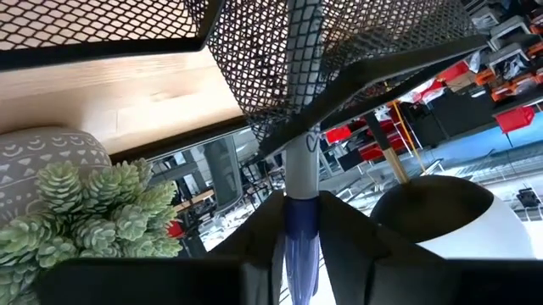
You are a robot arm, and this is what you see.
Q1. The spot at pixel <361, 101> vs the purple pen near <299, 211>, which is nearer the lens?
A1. purple pen near <299, 211>

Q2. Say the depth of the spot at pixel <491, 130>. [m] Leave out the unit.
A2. 3.778

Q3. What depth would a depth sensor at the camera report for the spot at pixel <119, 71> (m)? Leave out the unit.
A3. 0.183

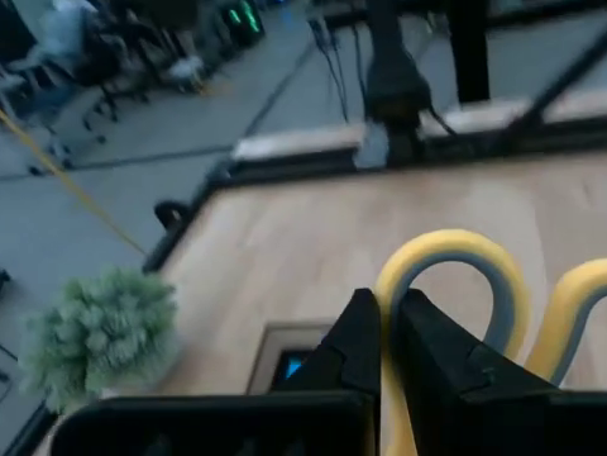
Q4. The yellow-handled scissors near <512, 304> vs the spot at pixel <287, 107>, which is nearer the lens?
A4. yellow-handled scissors near <512, 304>

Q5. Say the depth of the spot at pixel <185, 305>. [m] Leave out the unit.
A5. 0.571

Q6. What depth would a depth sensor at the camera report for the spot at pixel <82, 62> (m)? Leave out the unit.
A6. 4.342

